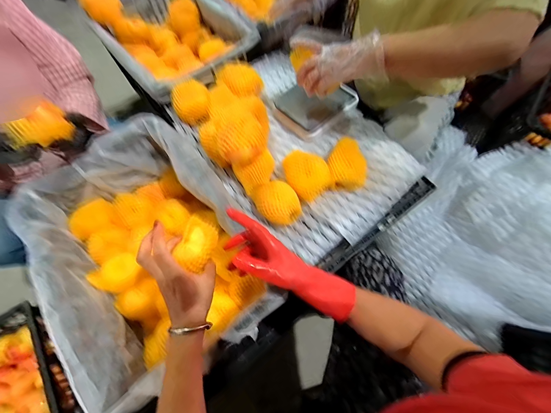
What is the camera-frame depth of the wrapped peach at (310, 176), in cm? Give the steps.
Edge pixels: (291, 151), (322, 193)
Actual span across the line of sight: about 11.3 cm
Apparent span = sqrt((322 - 291)^2 + (193 - 151)^2) = 52 px
Focal length: about 240 px
Depth = focal length * actual span / apparent span = 240 * 11.3 / 52 = 52.2 cm
